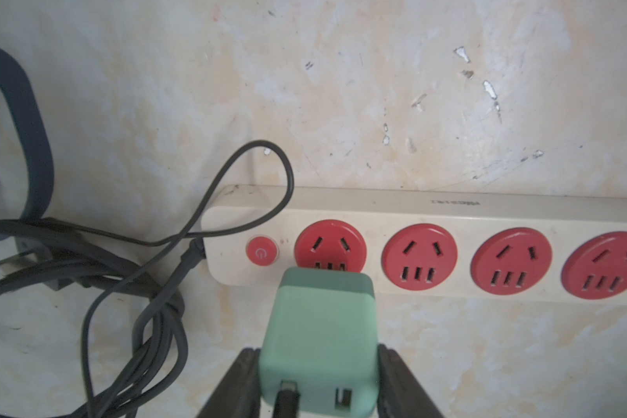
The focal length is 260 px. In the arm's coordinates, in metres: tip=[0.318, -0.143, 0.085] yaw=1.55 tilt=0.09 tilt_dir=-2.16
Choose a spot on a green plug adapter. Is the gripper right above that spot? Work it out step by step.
Green plug adapter: pixel (320, 335)
Spot straight below the gripper: (309, 354)
Offset right in the image ≈ 0.004 m
Offset up in the image ≈ 0.010 m
Image right, in the arm's axes = (cos(yaw), sin(yaw)) = (cos(1.55), sin(1.55)) = (0.021, 1.000)
Image up, in the arm's axes = (-sin(yaw), cos(yaw)) = (-1.000, 0.021)
Move = offset right × image right + offset up × image up = 0.004 × (0.021, 1.000) + 0.010 × (-1.000, 0.021) = (-0.010, 0.004) m
New position = tip + move = (0.318, -0.143) + (-0.010, 0.004) = (0.308, -0.139) m
Length of the move = √((-0.010)² + 0.004²) = 0.011 m
Lined up (within 0.02 m)? 0.011 < 0.02, so yes
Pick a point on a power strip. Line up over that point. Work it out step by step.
Power strip: pixel (495, 212)
Spot straight below the gripper: (309, 354)
Offset right in the image ≈ 0.087 m
Offset up in the image ≈ 0.028 m
Image right, in the arm's axes = (cos(yaw), sin(yaw)) = (cos(1.55), sin(1.55)) = (0.021, 1.000)
Image up, in the arm's axes = (-sin(yaw), cos(yaw)) = (-1.000, 0.021)
Move = offset right × image right + offset up × image up = 0.087 × (0.021, 1.000) + 0.028 × (-1.000, 0.021) = (-0.026, 0.088) m
New position = tip + move = (0.318, -0.143) + (-0.026, 0.088) = (0.292, -0.055) m
Length of the move = √((-0.026)² + 0.088²) = 0.092 m
Lined up already (within 0.02 m)? 0.092 ≥ 0.02, so no
